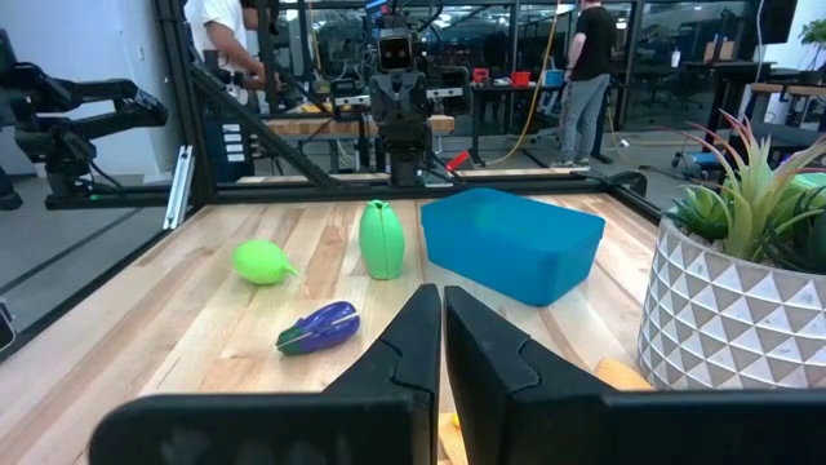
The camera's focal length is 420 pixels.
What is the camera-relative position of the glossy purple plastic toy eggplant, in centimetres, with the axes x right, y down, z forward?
(-7.8, 8.4, 36.1)

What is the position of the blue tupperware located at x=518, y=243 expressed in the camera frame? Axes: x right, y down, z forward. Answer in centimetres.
(10.7, 1.0, 42.0)

